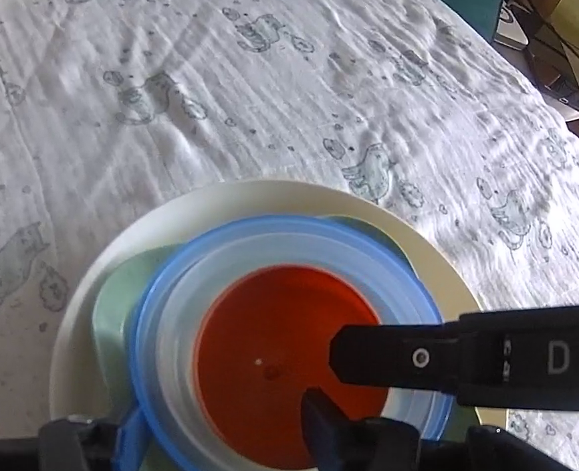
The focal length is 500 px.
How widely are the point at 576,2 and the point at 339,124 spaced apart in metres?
0.518

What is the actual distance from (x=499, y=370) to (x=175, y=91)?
0.777 ft

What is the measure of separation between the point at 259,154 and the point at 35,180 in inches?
4.56

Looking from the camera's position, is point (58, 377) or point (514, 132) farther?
point (514, 132)

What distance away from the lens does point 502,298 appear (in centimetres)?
25.6

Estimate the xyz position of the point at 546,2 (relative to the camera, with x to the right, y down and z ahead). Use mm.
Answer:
(367, -328, 574)

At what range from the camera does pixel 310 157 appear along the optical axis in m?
0.269

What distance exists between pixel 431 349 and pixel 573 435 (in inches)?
7.48

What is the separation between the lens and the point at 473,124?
1.090ft

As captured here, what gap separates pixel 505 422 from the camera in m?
0.188

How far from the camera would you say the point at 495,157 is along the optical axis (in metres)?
0.321

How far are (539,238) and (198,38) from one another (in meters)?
0.252

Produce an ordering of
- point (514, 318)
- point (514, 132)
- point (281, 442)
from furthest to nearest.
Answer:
point (514, 132) → point (281, 442) → point (514, 318)

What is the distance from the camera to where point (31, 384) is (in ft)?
0.562

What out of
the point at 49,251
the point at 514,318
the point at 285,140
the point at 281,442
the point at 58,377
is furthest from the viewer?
the point at 285,140

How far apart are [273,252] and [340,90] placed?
18.3 centimetres

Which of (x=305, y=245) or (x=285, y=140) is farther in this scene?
(x=285, y=140)

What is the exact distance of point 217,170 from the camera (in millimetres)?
250

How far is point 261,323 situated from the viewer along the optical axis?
15.0 centimetres

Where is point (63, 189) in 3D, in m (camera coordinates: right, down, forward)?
(-0.108, -0.024, 0.223)

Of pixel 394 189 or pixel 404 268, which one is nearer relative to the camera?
pixel 404 268

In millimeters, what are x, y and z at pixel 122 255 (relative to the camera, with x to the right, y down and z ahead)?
(-67, 8, 193)

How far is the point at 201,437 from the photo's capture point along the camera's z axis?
0.132 metres
